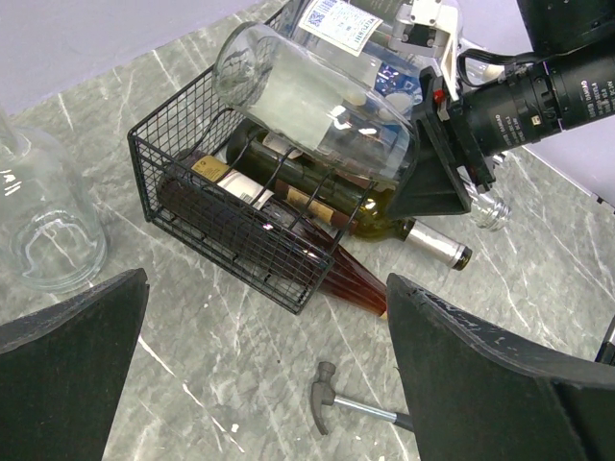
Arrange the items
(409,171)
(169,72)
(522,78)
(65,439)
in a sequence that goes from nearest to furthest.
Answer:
(65,439) → (522,78) → (409,171) → (169,72)

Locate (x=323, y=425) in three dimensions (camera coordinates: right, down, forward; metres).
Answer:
(0.014, 0.184, 0.389)

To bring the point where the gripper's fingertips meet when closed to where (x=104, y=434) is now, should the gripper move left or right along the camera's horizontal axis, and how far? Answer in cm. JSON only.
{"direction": "left", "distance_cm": 4.2}

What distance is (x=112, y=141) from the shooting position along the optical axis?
49.9 centimetres

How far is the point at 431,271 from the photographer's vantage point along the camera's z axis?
0.515 meters

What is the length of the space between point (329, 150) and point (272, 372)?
0.739 ft

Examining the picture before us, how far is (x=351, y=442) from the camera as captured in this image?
396mm

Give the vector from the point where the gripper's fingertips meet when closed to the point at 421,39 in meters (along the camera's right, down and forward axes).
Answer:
(0.099, -0.160, 0.164)

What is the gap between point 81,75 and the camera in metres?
0.528

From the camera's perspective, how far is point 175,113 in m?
0.539

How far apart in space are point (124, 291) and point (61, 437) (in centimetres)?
4.5

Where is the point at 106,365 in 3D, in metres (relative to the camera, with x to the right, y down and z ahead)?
(-0.056, 0.038, 0.112)

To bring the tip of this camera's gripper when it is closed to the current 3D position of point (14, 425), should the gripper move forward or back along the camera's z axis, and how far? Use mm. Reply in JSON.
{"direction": "back", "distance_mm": 76}

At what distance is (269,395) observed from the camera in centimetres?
39.9

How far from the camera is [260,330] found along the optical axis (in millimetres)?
428

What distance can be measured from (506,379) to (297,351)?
370 mm

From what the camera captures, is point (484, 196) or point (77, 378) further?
point (484, 196)

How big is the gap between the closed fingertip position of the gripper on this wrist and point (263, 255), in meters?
0.270

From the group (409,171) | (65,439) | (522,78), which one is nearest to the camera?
(65,439)

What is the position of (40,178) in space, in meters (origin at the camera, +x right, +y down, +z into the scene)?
(-0.203, -0.040, 0.301)

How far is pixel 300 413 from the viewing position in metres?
0.398

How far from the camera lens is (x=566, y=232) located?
0.601m

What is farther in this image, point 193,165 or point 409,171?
point 193,165

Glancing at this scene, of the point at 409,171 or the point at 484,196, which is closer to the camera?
the point at 409,171

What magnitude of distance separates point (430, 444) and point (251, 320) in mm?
338

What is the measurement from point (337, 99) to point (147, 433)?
0.348m

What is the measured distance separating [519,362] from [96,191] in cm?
48.1
